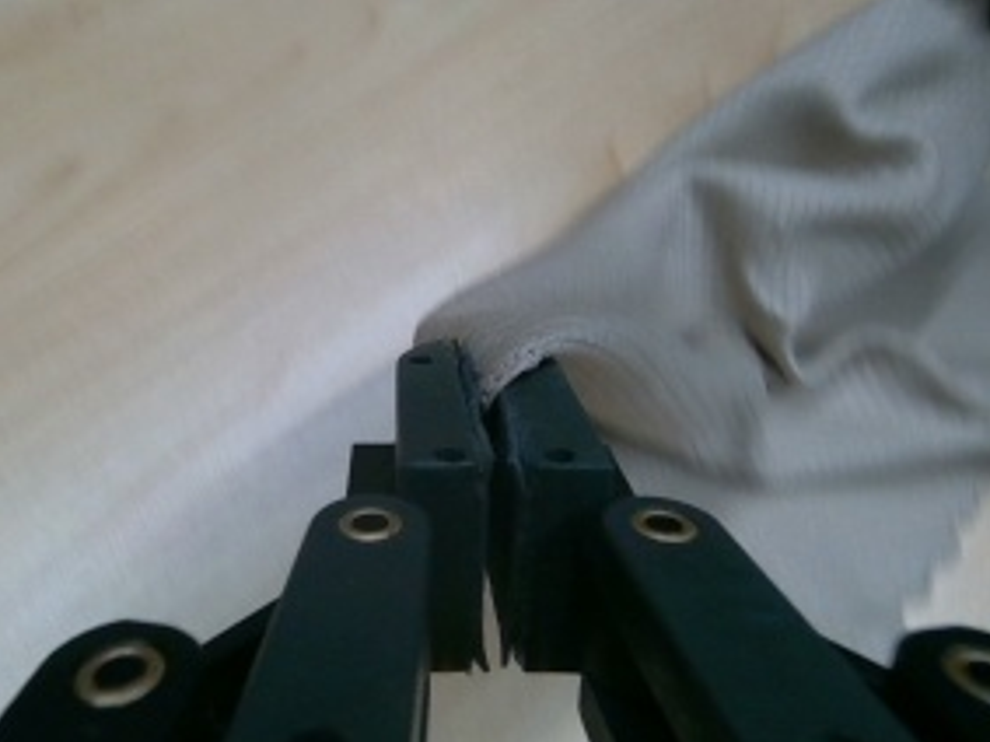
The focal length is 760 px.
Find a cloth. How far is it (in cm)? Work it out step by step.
Location: (830, 313)
Opposite edges: (687, 132), (964, 515)
Size in pixels = sqrt((964 - 687)**2 + (515 - 132)**2) = 473 px
Physical size ~ 11.9 cm
Distance = focal length * physical size / size in pixels = 760 * 11.9 / 473 = 19.1 cm
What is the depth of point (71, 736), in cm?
5.4
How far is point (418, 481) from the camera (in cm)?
8.1
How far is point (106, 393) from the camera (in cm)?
18.4
